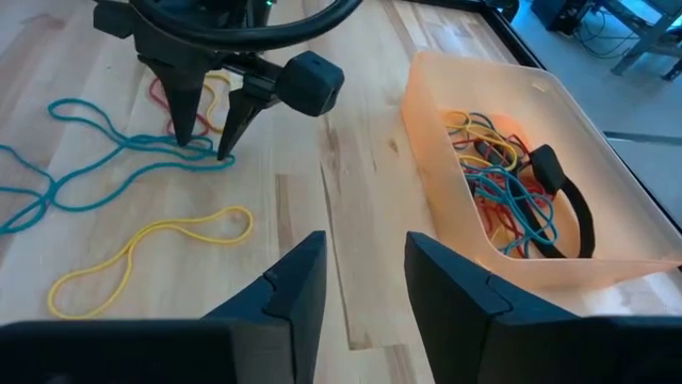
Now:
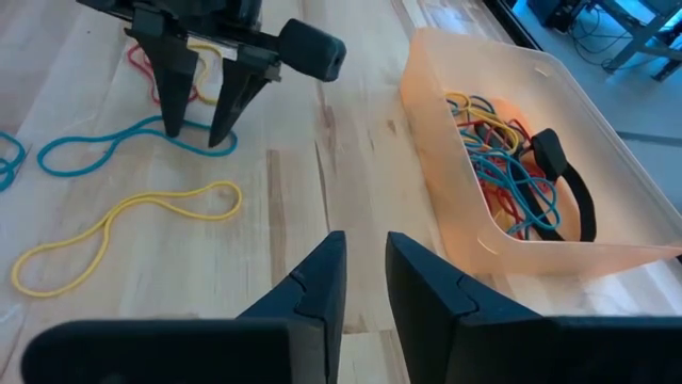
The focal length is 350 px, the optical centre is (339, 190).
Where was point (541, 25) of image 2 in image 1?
[546, 29]
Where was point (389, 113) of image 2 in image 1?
[391, 133]
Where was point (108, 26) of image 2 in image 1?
[126, 61]
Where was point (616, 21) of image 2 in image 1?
[622, 23]
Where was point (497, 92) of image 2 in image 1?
[496, 108]
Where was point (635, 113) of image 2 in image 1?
[645, 114]
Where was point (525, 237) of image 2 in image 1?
[525, 252]
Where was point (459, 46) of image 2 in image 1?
[457, 67]
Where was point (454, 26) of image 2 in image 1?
[454, 43]
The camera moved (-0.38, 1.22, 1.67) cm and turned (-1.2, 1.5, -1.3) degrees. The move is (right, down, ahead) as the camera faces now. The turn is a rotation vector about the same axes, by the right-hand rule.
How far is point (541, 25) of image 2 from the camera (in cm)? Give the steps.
Match in image 1: (546, 29)
Lens distortion: small
With the camera's turn undone = (546, 29) rotated by (1.2, -1.5, 1.3) degrees = (539, 27)
Parallax in x = 539 − 541 = -2 px, too small to triangulate
Depth by eye ≈ 306.5 cm
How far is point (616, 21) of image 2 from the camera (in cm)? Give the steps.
Match in image 1: (622, 23)
Lens distortion: small
With the camera's turn undone = (622, 23) rotated by (1.2, -1.5, 1.3) degrees = (614, 24)
Parallax in y = 24 − 21 = 3 px, too small to triangulate
Depth by eye ≈ 293.8 cm
